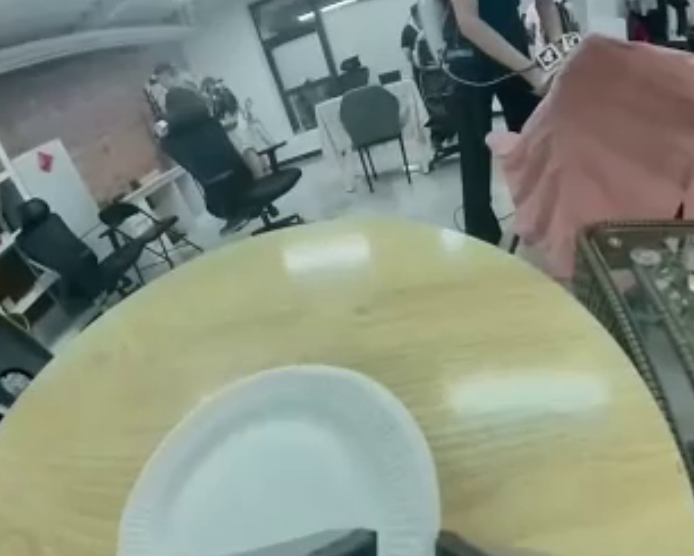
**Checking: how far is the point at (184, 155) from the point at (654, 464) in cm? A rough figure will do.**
259 cm

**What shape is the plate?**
Round

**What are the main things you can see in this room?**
Table, plate, chairs, pink cloth, a standing person, brick wall

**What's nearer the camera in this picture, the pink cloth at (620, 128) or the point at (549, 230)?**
the pink cloth at (620, 128)

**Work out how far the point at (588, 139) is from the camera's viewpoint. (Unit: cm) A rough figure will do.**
60 cm

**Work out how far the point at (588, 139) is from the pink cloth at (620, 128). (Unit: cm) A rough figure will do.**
7 cm

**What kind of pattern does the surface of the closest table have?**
It has a light wood grain pattern with a glossy finish.

